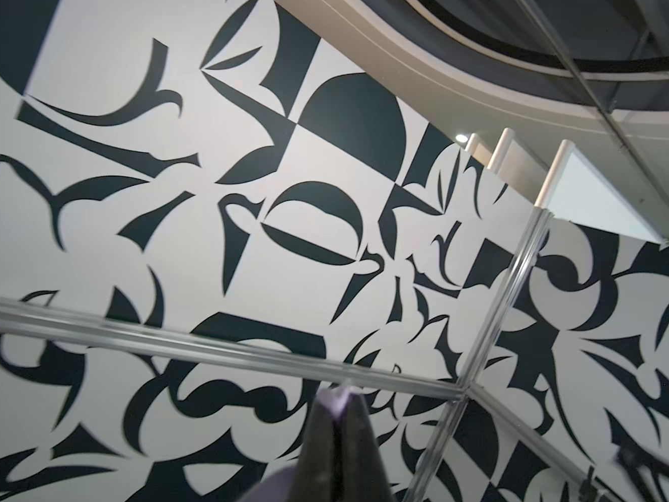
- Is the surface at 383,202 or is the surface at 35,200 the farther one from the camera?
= surface at 383,202
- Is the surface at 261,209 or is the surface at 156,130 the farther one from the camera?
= surface at 261,209
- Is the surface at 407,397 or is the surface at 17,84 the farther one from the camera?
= surface at 407,397
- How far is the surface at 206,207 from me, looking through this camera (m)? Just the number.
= 0.537
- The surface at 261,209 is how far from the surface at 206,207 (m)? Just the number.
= 0.089
